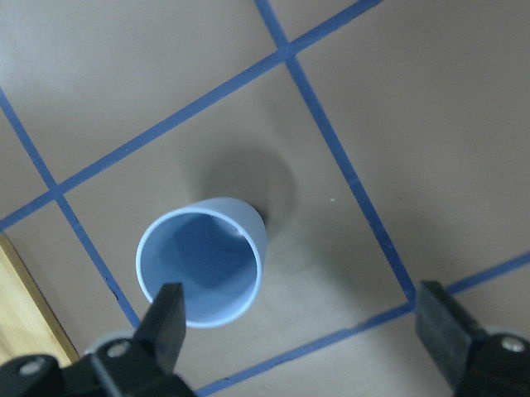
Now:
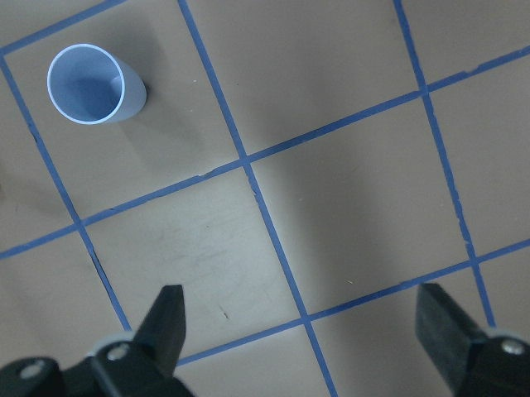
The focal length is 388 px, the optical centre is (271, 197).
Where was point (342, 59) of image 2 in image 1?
out of view
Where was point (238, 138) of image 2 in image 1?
[405, 273]
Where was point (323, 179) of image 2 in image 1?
out of view
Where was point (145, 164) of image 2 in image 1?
[269, 318]
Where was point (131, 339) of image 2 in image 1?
on the gripper
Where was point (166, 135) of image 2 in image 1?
[297, 277]
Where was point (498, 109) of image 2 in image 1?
out of view
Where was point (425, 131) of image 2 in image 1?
out of view
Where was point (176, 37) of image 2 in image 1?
[301, 141]
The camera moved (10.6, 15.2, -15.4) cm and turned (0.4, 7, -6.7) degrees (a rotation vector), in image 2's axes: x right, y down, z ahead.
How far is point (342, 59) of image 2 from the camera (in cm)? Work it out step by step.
In image 1: out of view, so can't triangulate
Depth by eye ≈ 47.3 cm
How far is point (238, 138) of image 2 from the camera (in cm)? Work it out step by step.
In image 1: (405, 273)
Lens distortion: small
Without the rotation = (405, 273) rotated by (-0.4, -7, 6.7) degrees = (345, 285)
Shift in y = 285 − 138 = 147 px
Pixels from centre = 285 − 197 = 88 px
Depth = (focal length × move down − pixels from centre × move ahead) ÷ shift = (388 × 15.2 − 88 × (-15.4)) ÷ 147 = (5897.6 − (-1355.2)) ÷ 147 = 7252.8 ÷ 147 = 49.3 cm
